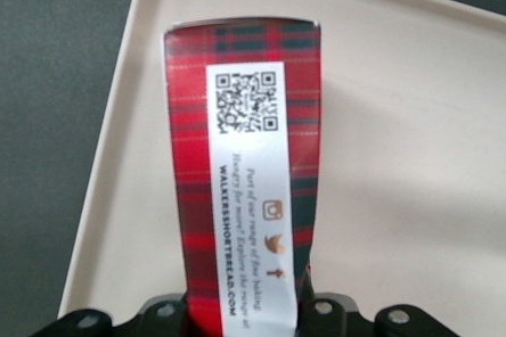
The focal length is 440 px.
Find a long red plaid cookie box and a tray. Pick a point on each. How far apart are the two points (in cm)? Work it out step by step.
Long red plaid cookie box: pixel (244, 87), depth ≈ 10.9 cm
Tray: pixel (482, 178), depth ≈ 23.1 cm
Difference in the image plane ≈ 11.9 cm
Depth difference = 23.1 - 10.9 = 12.2 cm
Straight-line distance = √(difference in the image plane² + depth difference²) = √(11.9² + 12.2²) = 17.0 cm
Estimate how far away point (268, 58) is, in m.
0.107
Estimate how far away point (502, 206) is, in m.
0.233
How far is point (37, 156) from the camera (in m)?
0.209
